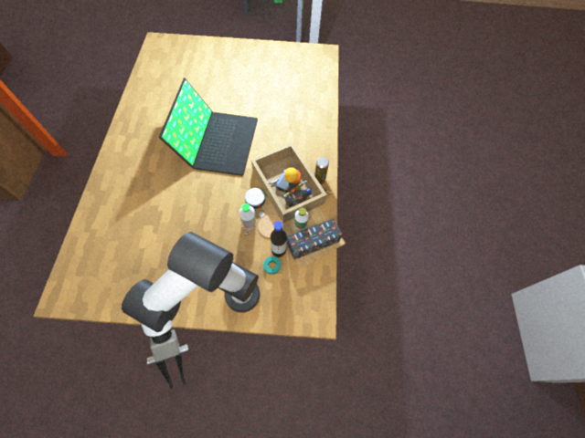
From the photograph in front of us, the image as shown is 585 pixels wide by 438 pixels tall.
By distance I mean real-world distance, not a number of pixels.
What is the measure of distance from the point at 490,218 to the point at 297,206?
173.2cm

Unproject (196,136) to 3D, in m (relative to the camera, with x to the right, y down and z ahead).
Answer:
(-0.436, -0.374, 1.541)

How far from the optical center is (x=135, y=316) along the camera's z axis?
2.794 feet

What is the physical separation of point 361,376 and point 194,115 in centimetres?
164.1

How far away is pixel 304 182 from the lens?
1.46 m

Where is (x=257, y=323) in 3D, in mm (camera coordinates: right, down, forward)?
(-127, 377, 1229)

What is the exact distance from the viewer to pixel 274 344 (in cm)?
199.3

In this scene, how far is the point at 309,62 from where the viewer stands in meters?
1.86

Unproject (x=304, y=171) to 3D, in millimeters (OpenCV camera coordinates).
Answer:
(53, -207, 1473)

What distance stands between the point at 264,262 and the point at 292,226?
0.636ft

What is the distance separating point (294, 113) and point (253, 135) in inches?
9.72

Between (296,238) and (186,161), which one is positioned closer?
(296,238)

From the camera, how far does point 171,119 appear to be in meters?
1.41

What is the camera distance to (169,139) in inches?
54.87

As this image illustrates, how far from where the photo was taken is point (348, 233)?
2330 mm

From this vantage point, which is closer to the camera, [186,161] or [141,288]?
[141,288]

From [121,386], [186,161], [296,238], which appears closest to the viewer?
[296,238]

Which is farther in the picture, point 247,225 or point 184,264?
point 247,225

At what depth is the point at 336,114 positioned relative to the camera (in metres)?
1.69

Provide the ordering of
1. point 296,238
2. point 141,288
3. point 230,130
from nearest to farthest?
point 141,288
point 296,238
point 230,130

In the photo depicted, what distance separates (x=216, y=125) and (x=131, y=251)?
694mm

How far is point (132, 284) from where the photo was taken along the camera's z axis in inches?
50.44

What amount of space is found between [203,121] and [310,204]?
0.66 metres
